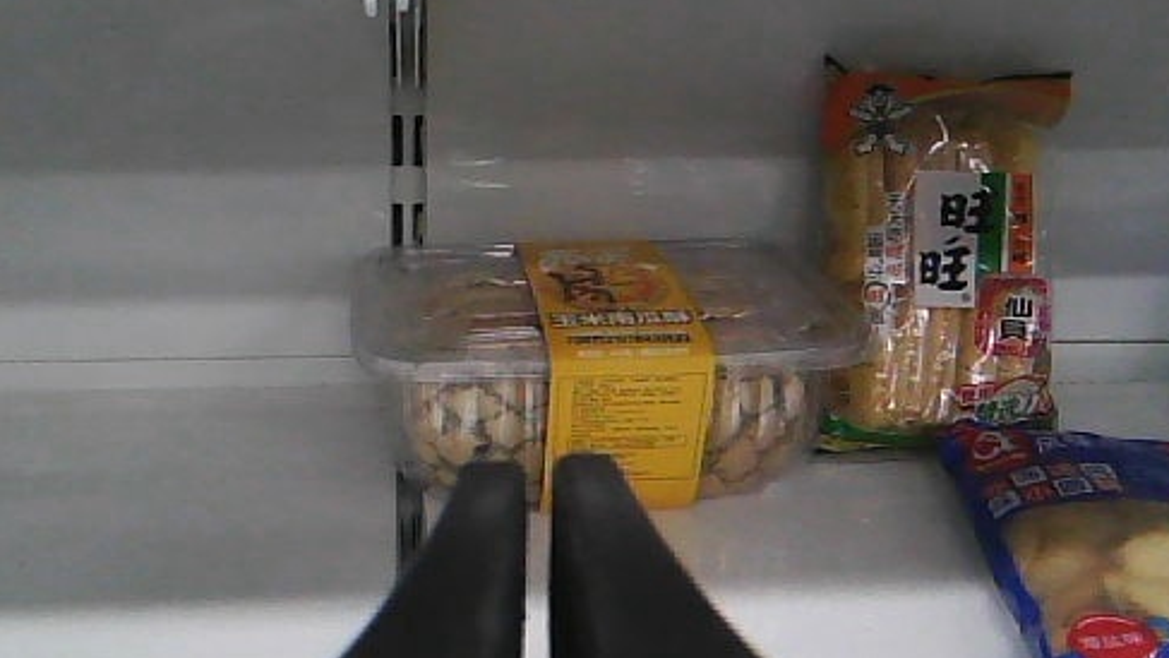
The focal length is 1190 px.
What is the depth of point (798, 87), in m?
0.645
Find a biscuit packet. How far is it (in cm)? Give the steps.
Position in the image: (930, 154)
Edge pixels: (930, 438), (949, 81)
Apparent size = √((949 − 930)² + (438 − 81)²) = 358 px
True size ≈ 18.4 cm
Distance = focal length × true size ÷ apparent size = 1190 × 18.4 ÷ 358 = 61.2 cm
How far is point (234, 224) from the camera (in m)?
0.645
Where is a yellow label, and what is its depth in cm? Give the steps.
Position in the image: (632, 349)
Edge pixels: (551, 380), (713, 365)
Apparent size = √((713 − 551)² + (380 − 365)²) = 163 px
True size ≈ 7.1 cm
Distance = focal length × true size ÷ apparent size = 1190 × 7.1 ÷ 163 = 51.8 cm
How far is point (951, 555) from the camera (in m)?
0.535
